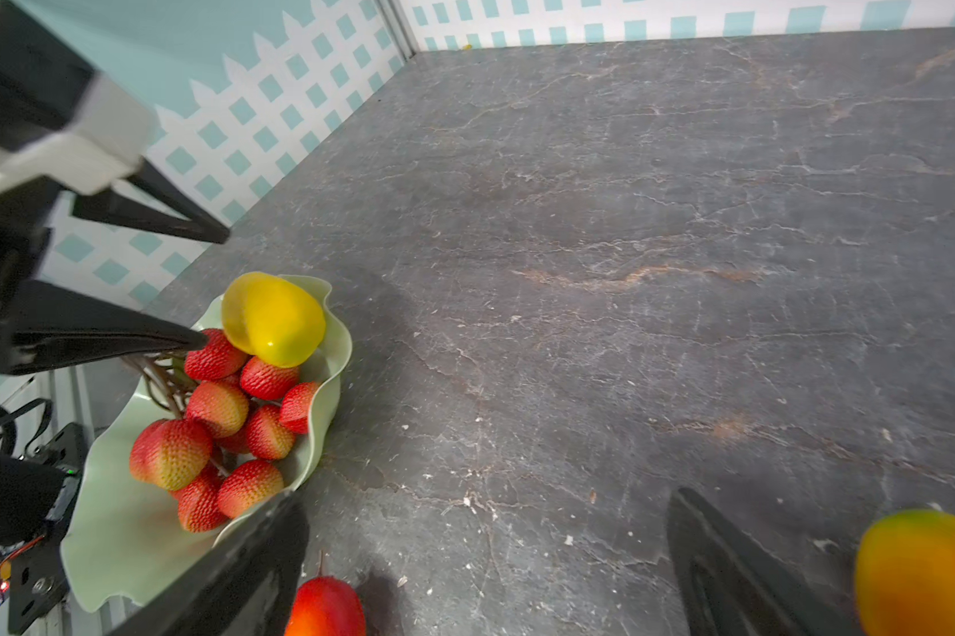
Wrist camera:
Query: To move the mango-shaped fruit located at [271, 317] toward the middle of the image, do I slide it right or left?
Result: Right.
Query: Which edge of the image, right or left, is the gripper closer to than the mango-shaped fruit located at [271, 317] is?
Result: Right.
